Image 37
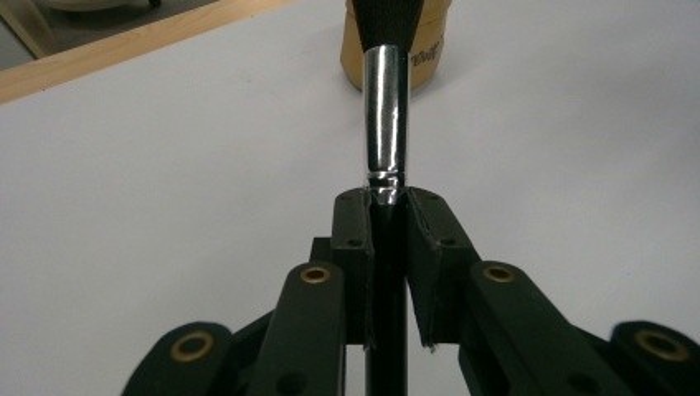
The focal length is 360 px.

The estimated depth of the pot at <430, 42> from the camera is 0.264 m.
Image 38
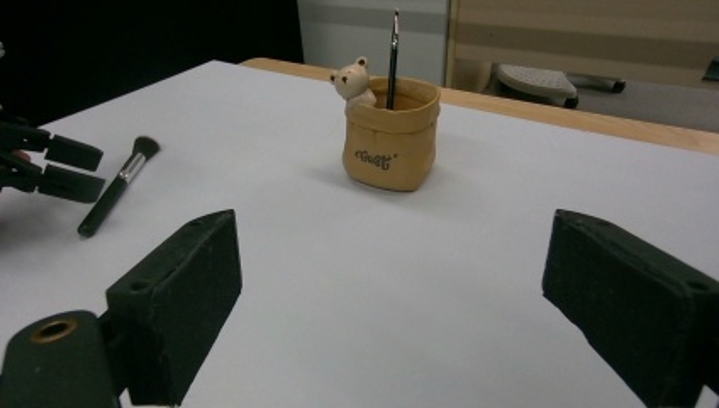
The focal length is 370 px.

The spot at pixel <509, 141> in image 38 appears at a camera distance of 0.378 m.
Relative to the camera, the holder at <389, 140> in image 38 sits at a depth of 0.290 m.
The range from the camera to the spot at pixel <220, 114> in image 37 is 0.288 m.
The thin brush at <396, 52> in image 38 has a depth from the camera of 0.323 m.
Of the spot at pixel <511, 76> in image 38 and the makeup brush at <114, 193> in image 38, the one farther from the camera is the spot at pixel <511, 76> in image 38.
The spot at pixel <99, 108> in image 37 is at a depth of 0.296 m.
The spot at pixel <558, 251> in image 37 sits 0.211 m from the camera.
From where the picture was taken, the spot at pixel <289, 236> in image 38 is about 0.288 m away.
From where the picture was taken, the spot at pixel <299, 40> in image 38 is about 1.603 m away.
